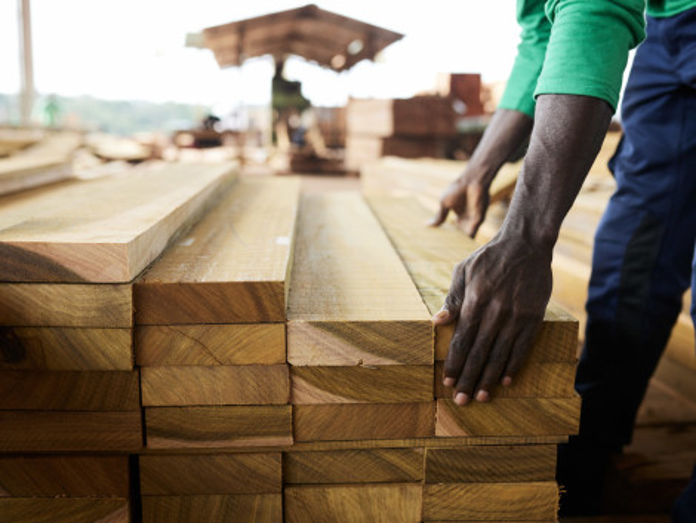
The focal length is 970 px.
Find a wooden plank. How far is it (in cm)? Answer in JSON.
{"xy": [351, 291], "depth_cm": 126.9}
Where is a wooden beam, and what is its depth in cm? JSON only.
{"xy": [227, 262], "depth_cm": 122.8}
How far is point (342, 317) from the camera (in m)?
1.158
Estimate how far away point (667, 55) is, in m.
1.539
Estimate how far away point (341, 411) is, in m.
1.180
